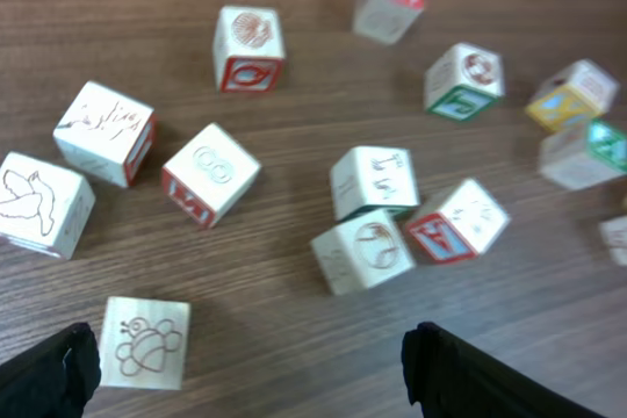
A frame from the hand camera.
The TCP must translate sideways to align with the mostly plain white cube at (361, 251), by five centimetres to the right.
To point right at the dog cube at (102, 134), the image-frame shift for the gripper is up.
For the fingers to line up with the dog cube at (102, 134), the hand should shift six centimetres to the left.
